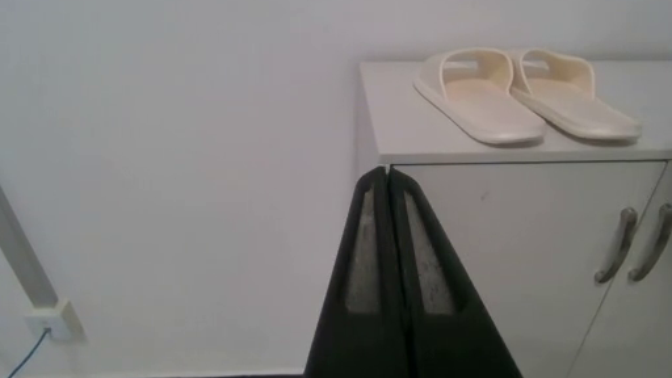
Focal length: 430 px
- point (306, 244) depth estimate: 67.3cm.
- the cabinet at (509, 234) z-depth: 35.6cm.
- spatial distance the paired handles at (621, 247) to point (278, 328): 57.7cm.
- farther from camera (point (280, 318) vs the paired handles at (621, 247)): Point (280, 318).
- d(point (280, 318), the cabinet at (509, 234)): 50.8cm.
